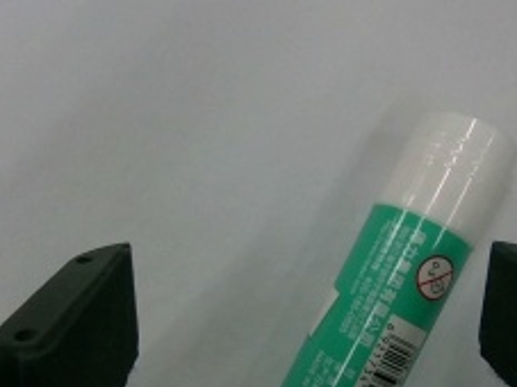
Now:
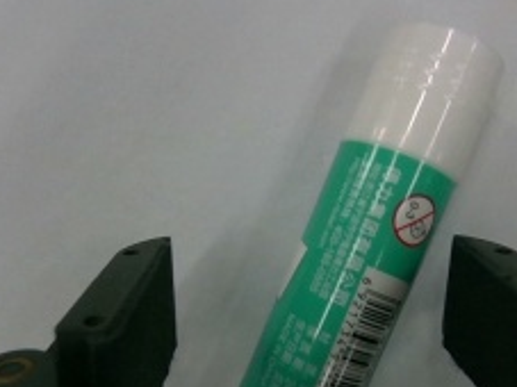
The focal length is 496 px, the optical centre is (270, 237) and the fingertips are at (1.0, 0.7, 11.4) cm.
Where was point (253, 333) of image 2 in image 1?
[283, 364]
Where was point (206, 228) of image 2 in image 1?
[244, 268]
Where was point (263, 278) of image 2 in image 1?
[295, 317]
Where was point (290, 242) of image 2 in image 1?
[323, 287]
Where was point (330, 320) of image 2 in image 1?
[355, 358]
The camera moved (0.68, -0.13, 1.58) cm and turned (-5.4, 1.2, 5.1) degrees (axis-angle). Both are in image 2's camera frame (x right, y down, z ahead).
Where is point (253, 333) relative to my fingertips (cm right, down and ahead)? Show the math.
Match in image 1: (283, 364)
Lens distortion: small
Without the rotation = (283, 364) rotated by (5.4, -1.2, -5.1) degrees = (281, 314)
Parallax in x = 281 - 253 = 28 px
Pixels from centre = 281 - 270 = 11 px
Depth = (focal length × move right - pixels from centre × move ahead) / parallax = (496 × 0.68 - 11 × 1.58) / 28 = (337.28 - 17.38) / 28 = 319.9 / 28 = 11.4 cm
Right of the camera = (x - centre x) × depth / focal length = (253 - 270) × 11.4 / 496 = -0.4 cm
Down from the camera = (y - centre y) × depth / focal length = (333 - 237) × 11.4 / 496 = 2.2 cm
From the fingertips = (right, down, depth) - fingertips = (-0.4, 2.2, 11.4) - (1.0, 0.7, 11.4) = (-1.4, 1.5, 0.0) cm
Between the fingers? maybe
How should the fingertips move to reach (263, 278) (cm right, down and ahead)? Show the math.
Match in image 1: (295, 317)
Lens distortion: small
Without the rotation = (295, 317) rotated by (5.4, -1.2, -5.1) degrees = (289, 268)
Parallax in x = 289 - 263 = 26 px
Pixels from centre = 289 - 270 = 19 px
Depth = (focal length × move right - pixels from centre × move ahead) / parallax = (496 × 0.68 - 19 × 1.58) / 26 = (337.28 - 30.02) / 26 = 307.26 / 26 = 11.8 cm
Right of the camera = (x - centre x) × depth / focal length = (263 - 270) × 11.8 / 496 = -0.2 cm
Down from the camera = (y - centre y) × depth / focal length = (278 - 237) × 11.8 / 496 = 1.0 cm
From the fingertips = (right, down, depth) - fingertips = (-0.2, 1.0, 11.8) - (1.0, 0.7, 11.4) = (-1.2, 0.3, 0.4) cm
Between the fingers? yes
